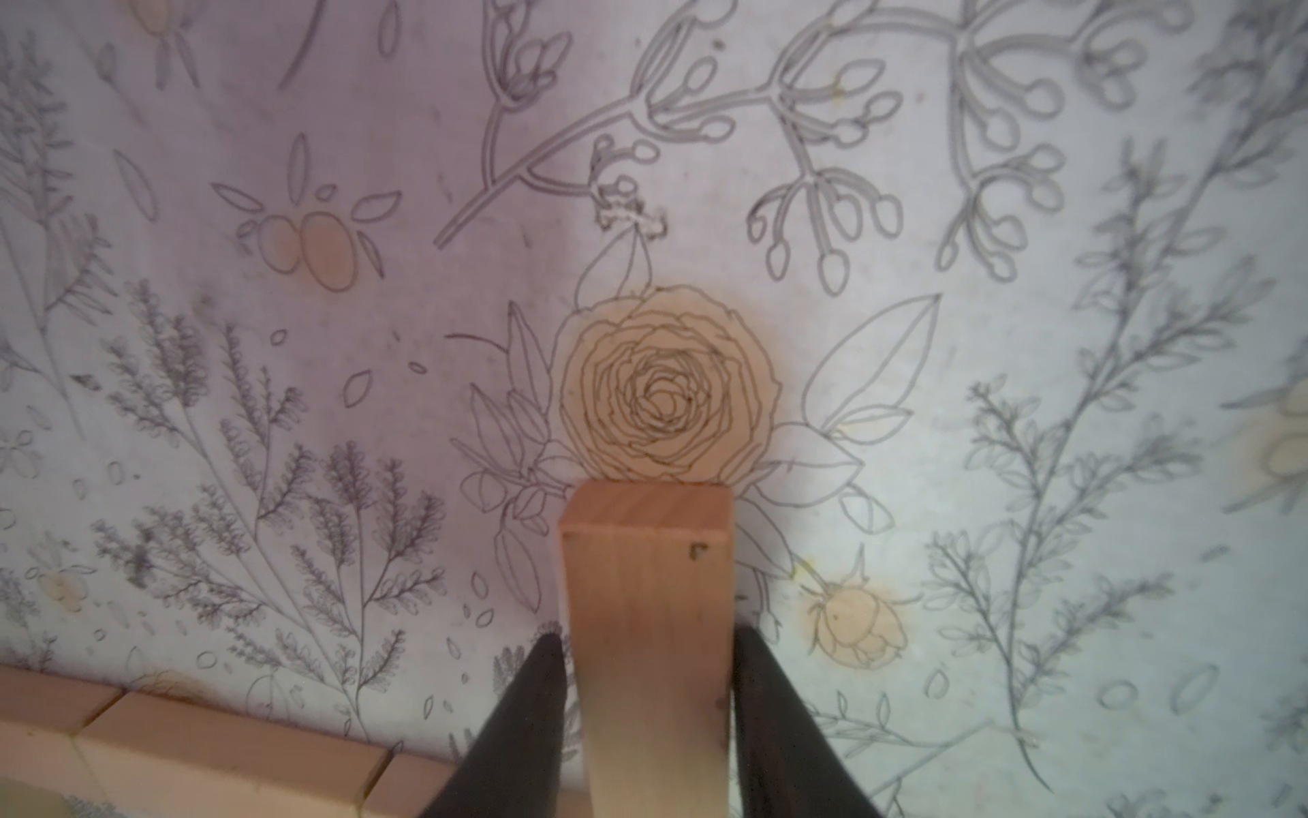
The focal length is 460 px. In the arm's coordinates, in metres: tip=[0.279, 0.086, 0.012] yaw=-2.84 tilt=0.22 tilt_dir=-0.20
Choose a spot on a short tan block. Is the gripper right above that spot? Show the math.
Short tan block: pixel (646, 601)
Where the gripper would land: (649, 663)
Error right in the image ≈ 0.001 m
Error up in the image ≈ 0.023 m
Image right, in the arm's axes = (cos(yaw), sin(yaw)) = (cos(-2.84), sin(-2.84)) = (-0.955, -0.297)
Image up, in the arm's axes = (-sin(yaw), cos(yaw)) = (0.297, -0.955)
Move = error right × image right + error up × image up = 0.001 × (-0.955, -0.297) + 0.023 × (0.297, -0.955) = (0.006, -0.022) m
New position = tip + move = (0.279, 0.086) + (0.006, -0.022) = (0.285, 0.064) m
Length of the move = √(0.006² + (-0.022)²) = 0.023 m
Lined up (within 0.02 m)? 0.023 ≥ 0.02, so no
